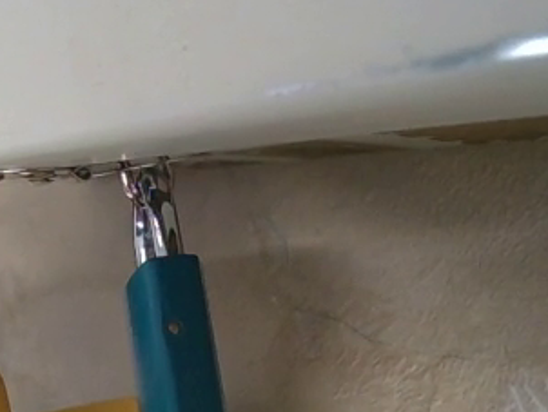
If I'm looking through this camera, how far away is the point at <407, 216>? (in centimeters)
13.7

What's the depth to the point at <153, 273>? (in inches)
3.7

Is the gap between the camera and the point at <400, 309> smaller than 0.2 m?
Yep

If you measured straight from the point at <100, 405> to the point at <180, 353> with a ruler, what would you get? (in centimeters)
4.4

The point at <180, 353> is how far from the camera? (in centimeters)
9.2

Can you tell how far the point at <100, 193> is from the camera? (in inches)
8.7

